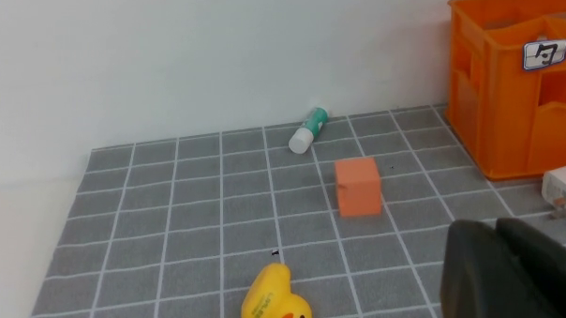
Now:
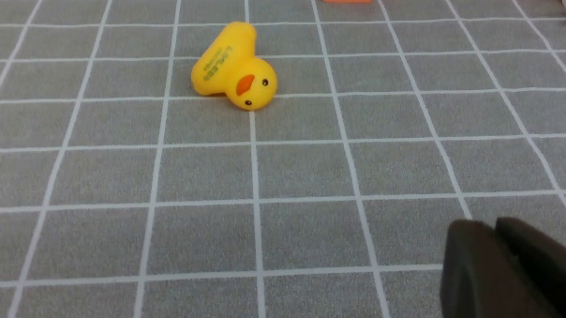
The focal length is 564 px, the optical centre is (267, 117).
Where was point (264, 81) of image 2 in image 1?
[301, 317]
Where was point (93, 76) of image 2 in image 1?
[160, 317]
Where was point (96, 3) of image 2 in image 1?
[155, 241]
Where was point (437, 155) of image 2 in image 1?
out of view
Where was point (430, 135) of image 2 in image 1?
out of view
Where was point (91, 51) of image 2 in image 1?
[156, 292]
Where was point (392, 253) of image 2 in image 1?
out of view
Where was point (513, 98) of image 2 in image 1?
hidden
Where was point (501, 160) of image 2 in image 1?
out of view
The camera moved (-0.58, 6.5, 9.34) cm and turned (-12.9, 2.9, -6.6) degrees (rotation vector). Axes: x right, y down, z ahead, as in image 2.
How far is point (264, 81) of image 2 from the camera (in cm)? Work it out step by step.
Match in image 1: (301, 317)
Lens distortion: small
With the camera's turn undone = (301, 317) rotated by (12.9, -2.9, 6.6) degrees = (256, 183)
Parallax in y = 183 − 81 = 102 px
Pixels from centre = 183 − 117 = 66 px
Depth = (focal length × move down − pixels from centre × move ahead) / parallax = (564 × 6.5 − 66 × 9.34) / 102 = (3666 − 616.44) / 102 = 3049.56 / 102 = 29.9 cm
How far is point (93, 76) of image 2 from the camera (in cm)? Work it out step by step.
Match in image 1: (160, 317)
Lens distortion: small
With the camera's turn undone = (160, 317) rotated by (12.9, -2.9, 6.6) degrees = (122, 170)
Parallax in y = 170 − 76 = 94 px
Pixels from centre = 170 − 117 = 53 px
Depth = (focal length × move down − pixels from centre × move ahead) / parallax = (564 × 6.5 − 53 × 9.34) / 94 = (3666 − 495.02) / 94 = 3170.98 / 94 = 33.7 cm
